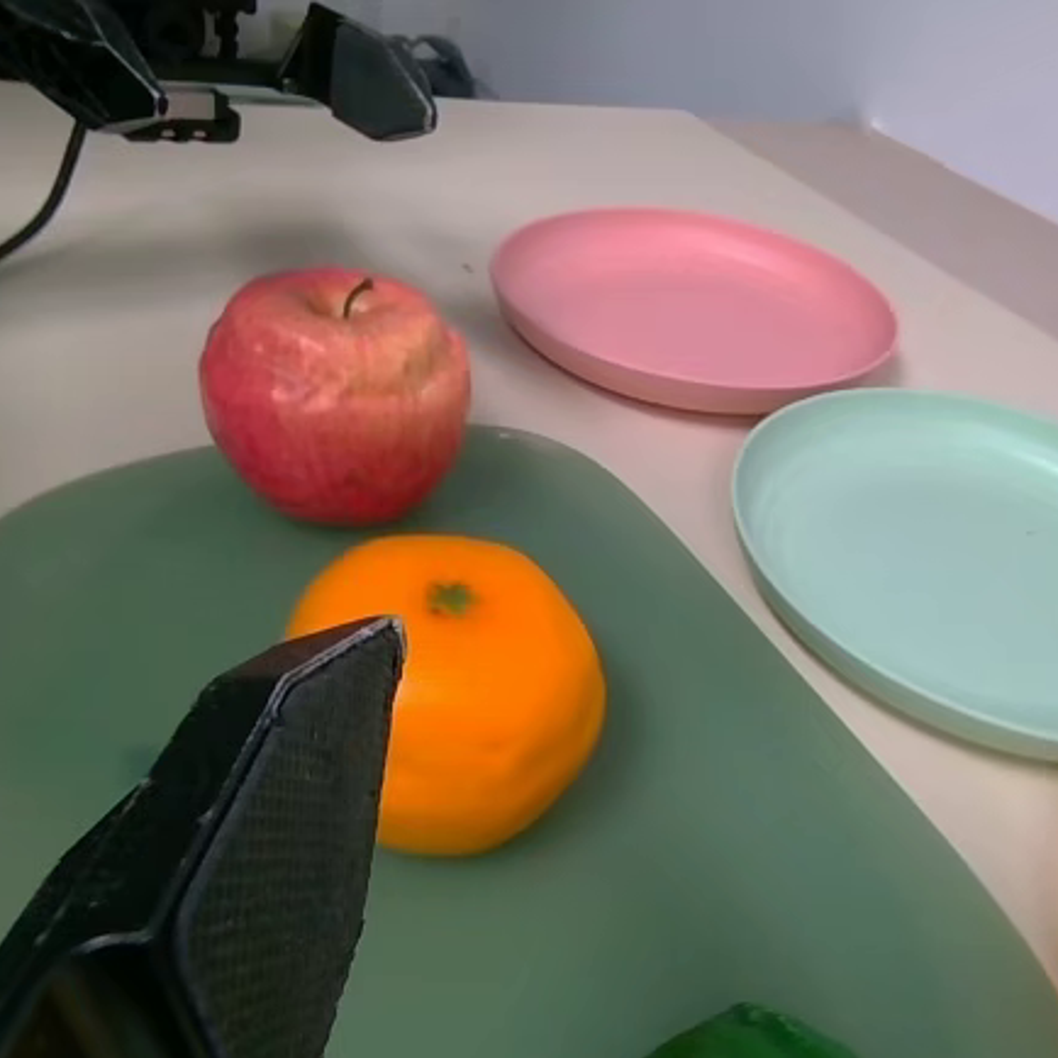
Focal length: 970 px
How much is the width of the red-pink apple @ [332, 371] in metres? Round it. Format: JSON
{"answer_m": 0.08}
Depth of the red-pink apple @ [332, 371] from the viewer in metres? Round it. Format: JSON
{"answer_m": 0.26}
